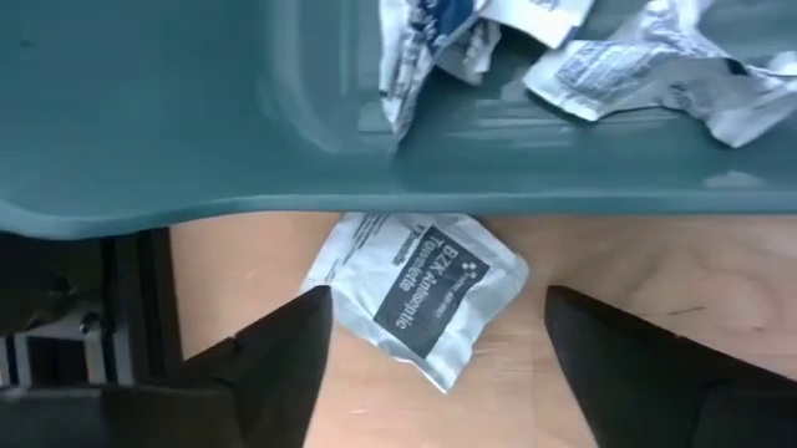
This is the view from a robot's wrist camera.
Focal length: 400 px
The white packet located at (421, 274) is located 0.8 centimetres from the end effector's fingertips.
